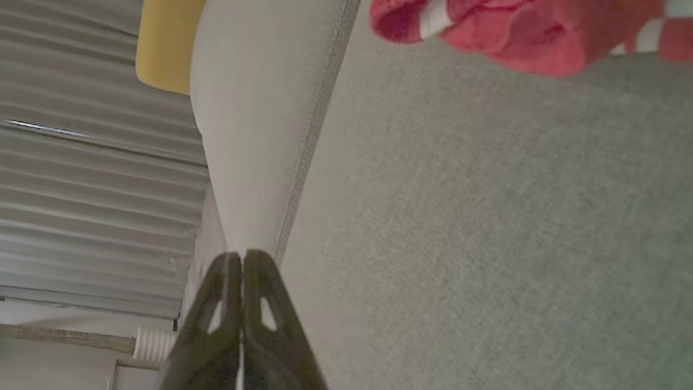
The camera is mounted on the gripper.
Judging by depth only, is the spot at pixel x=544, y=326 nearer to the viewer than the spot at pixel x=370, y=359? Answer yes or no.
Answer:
Yes
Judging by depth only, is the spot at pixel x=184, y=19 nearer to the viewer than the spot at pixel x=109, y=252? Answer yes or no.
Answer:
Yes
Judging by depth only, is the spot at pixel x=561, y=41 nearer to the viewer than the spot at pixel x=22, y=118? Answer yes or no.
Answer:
Yes
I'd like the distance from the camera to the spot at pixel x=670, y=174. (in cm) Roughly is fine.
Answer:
About 15 cm.
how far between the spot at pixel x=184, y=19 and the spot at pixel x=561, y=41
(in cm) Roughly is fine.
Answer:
Approximately 272 cm.
